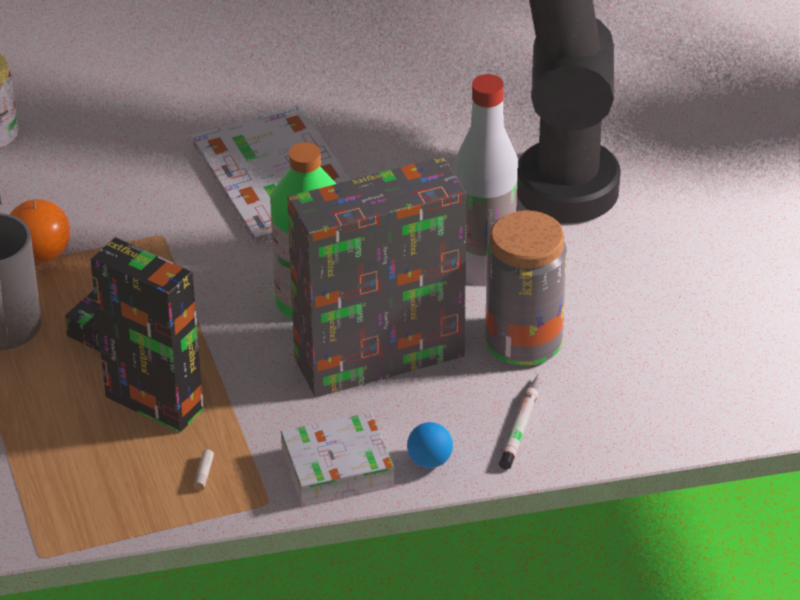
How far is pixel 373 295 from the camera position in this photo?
99.88 inches

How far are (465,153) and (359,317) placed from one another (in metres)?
0.20

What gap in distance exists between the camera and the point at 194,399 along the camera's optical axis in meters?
2.56

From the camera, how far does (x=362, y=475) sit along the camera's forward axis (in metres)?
2.49

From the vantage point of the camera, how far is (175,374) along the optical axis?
251.0 centimetres

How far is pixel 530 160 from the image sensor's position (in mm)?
2803

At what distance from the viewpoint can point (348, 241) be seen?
2.48 m

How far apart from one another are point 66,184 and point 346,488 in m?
0.54

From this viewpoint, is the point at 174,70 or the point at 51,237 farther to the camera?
the point at 174,70

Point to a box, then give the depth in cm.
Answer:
[337, 459], 249.7 cm

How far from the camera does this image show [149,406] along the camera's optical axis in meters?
2.56

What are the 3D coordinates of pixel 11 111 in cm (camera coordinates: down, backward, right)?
(-19.8, -285.8, -40.7)

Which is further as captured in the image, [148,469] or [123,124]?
[123,124]

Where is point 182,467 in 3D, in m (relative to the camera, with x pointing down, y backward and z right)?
(0.155, -2.528, -0.202)

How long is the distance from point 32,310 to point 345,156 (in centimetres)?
40.7

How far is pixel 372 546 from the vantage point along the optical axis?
3.41 meters

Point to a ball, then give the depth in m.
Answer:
[429, 445], 2.497 m

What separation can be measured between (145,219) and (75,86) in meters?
0.24

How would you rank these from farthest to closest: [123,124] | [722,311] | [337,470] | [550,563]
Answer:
[550,563]
[123,124]
[722,311]
[337,470]
